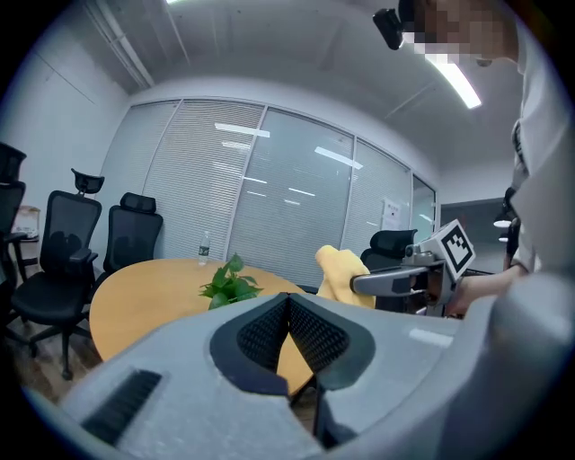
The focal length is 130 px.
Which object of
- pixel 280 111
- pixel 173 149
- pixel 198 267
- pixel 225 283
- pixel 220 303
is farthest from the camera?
pixel 280 111

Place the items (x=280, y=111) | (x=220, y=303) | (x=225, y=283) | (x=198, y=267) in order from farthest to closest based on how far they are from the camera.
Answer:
1. (x=280, y=111)
2. (x=198, y=267)
3. (x=225, y=283)
4. (x=220, y=303)

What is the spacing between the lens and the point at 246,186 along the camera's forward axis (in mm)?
1220

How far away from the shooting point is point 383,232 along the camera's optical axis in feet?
2.732

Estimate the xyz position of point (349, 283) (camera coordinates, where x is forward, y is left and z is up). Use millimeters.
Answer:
(175, -86, -78)

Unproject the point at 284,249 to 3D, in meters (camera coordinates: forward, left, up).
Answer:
(1.271, 0.033, -0.201)

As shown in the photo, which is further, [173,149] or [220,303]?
[173,149]

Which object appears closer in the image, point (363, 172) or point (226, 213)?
point (226, 213)

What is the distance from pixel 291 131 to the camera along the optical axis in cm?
130.4

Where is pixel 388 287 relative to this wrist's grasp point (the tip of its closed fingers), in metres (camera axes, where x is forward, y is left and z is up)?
(0.030, -0.119, -0.022)

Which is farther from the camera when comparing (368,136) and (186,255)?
(368,136)

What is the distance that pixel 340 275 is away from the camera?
186 millimetres

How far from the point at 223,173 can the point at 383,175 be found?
193.9 centimetres

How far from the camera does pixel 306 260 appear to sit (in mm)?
1309

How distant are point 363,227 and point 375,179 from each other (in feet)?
2.191

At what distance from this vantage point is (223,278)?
1.244ft

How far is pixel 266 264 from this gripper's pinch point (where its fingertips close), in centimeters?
118.5

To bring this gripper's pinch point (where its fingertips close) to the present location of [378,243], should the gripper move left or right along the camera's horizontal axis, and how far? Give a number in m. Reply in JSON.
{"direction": "right", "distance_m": 0.613}

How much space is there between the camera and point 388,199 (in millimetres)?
1535

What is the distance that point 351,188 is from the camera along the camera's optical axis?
4.630ft

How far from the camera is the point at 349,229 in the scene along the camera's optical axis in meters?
1.401

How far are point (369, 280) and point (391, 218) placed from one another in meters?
1.873

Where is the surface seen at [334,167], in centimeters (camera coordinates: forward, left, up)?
(138.3, -51.7, 67.1)

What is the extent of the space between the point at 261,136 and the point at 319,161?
2.180 feet

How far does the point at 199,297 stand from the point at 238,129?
60.18 inches

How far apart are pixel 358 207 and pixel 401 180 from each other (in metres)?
1.025

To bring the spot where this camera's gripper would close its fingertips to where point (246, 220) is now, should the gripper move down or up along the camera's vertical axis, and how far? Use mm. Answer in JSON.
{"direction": "up", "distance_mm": 124}
